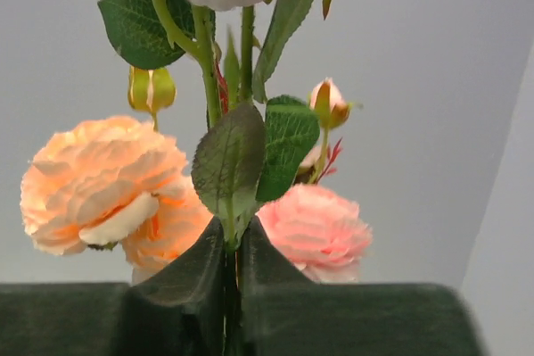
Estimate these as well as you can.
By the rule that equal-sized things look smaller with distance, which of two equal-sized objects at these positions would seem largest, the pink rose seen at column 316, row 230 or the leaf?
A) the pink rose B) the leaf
B
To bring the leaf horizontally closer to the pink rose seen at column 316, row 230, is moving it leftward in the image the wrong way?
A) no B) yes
B
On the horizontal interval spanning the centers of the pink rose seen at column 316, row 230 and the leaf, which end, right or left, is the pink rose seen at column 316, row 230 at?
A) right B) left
A
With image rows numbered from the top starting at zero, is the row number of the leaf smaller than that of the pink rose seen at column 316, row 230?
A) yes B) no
A
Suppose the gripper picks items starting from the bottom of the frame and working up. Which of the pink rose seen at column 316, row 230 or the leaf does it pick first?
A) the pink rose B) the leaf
A
